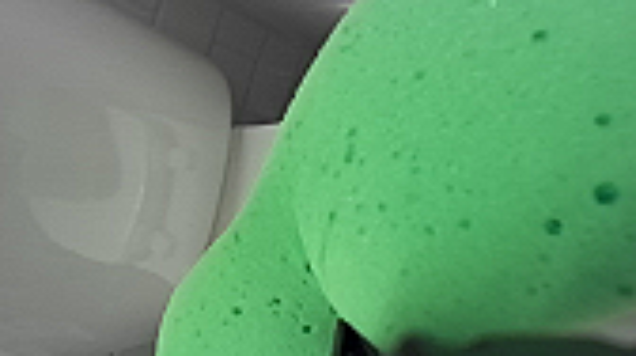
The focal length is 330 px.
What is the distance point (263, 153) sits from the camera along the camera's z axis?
0.340 metres

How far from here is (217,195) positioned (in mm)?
346

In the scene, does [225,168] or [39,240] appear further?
[225,168]

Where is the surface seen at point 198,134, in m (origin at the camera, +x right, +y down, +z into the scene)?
(-0.108, -0.046, 0.325)

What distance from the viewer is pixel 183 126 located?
0.315 metres

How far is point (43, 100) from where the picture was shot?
246 mm

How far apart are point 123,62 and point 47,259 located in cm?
17.5

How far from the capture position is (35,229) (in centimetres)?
25.8

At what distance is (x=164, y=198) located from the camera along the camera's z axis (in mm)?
314

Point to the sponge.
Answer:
[456, 172]

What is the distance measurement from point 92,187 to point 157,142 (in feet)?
0.211

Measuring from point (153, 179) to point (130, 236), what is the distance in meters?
0.057

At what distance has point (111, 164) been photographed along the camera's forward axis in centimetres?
28.1

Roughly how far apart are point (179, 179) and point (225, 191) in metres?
0.054

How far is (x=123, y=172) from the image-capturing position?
0.287 metres

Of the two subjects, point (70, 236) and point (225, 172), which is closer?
point (70, 236)

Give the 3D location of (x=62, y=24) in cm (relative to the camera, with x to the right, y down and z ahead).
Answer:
(-19.4, -12.3, 25.8)
